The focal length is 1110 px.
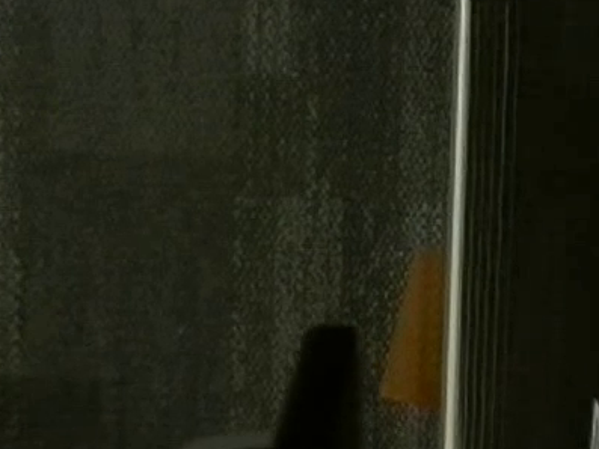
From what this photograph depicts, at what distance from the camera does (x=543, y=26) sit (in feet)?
1.794

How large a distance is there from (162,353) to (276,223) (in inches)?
5.68

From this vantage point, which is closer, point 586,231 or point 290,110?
point 586,231

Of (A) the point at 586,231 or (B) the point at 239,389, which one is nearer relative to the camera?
(A) the point at 586,231

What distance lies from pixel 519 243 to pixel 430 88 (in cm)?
35.9

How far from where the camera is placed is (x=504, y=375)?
2.093 ft

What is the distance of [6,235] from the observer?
931 millimetres

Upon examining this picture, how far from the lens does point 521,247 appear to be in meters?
0.596

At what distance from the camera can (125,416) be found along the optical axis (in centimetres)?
95.6

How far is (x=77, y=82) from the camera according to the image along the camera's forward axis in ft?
3.016

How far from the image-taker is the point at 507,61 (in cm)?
63.6

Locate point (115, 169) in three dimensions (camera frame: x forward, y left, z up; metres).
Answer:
(0.930, 0.147, 0.045)

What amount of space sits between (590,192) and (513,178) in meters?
0.151

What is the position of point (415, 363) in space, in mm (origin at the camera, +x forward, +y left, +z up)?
(947, -101, -120)

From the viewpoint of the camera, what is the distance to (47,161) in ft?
3.037

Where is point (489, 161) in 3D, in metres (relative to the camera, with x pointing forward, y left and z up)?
(0.679, -0.119, 0.039)

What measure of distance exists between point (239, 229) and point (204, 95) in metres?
0.115

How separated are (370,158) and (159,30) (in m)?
0.201

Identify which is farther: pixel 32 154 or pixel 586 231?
pixel 32 154

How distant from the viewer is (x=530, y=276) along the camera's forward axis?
57.2 cm

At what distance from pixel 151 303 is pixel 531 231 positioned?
448 mm
